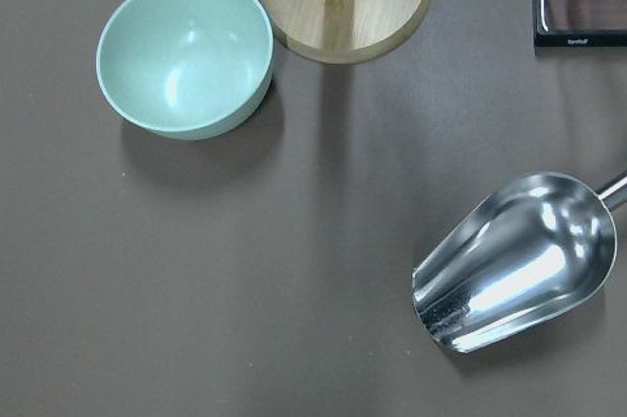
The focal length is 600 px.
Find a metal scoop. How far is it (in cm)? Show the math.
Location: (535, 250)
Edge pixels: (544, 173), (600, 286)
Span in pixels = √((600 − 544)² + (286 − 173)²) = 126 px
Physical span ≈ 8.5 cm
Depth = focal length × physical span ÷ span in pixels = 600 × 8.5 ÷ 126 = 40.5 cm
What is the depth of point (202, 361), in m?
0.438
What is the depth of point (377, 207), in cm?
46.1
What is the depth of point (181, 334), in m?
0.444
